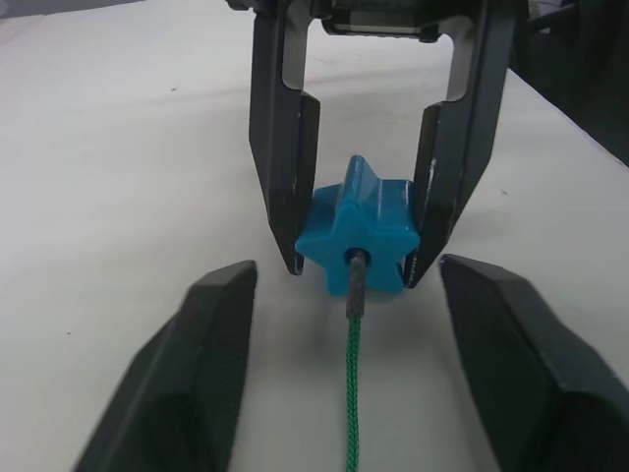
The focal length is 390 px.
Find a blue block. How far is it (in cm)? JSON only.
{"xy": [364, 213], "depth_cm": 8.9}
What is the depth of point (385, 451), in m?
0.080
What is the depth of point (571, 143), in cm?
16.0
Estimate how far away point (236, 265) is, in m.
0.084
